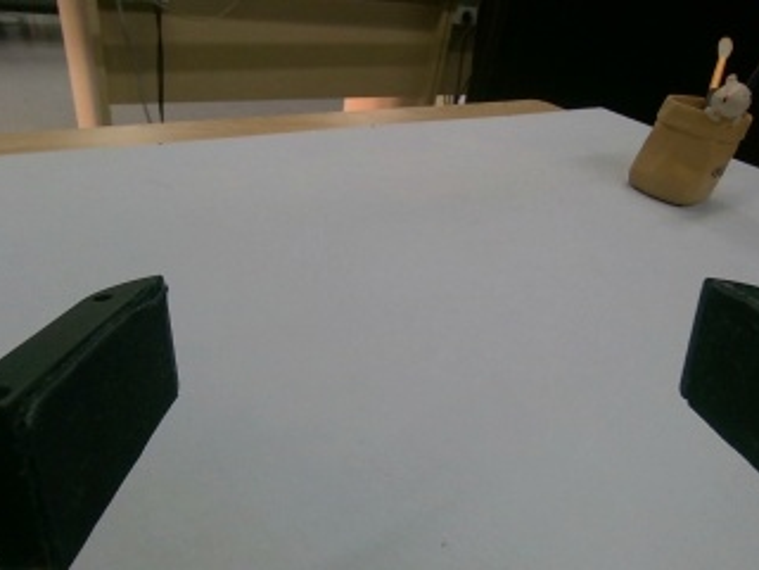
Query: What's the actual width across the tan bag-shaped holder in millimeters?
Result: 66 mm
Query: Depth of the tan bag-shaped holder from the viewer in millimeters?
Result: 423 mm
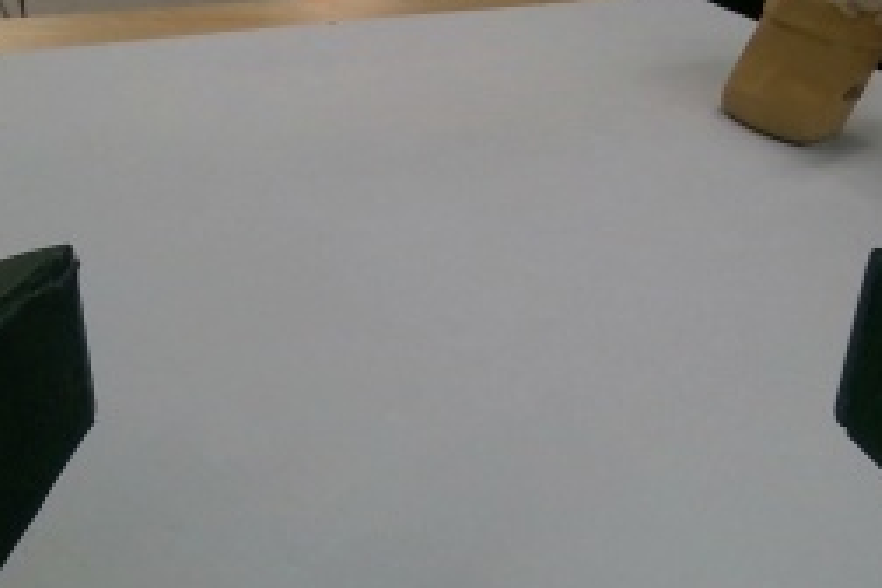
Query: Depth of the tan bag-shaped holder from the viewer in millimeters?
Result: 410 mm
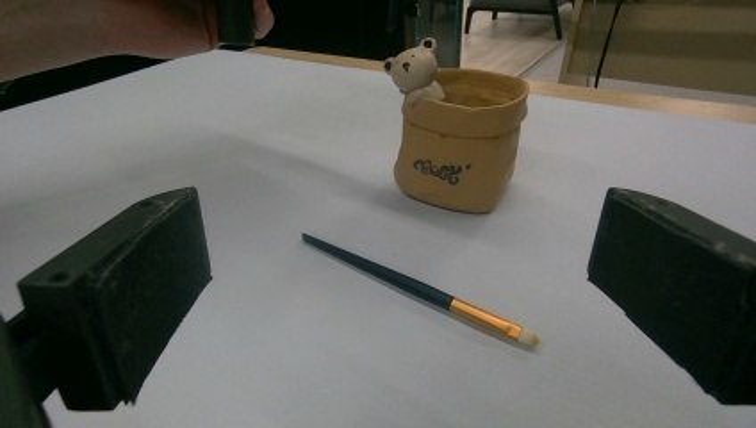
Query: Depth of the tan bag-shaped holder from the viewer in millimeters?
Result: 230 mm
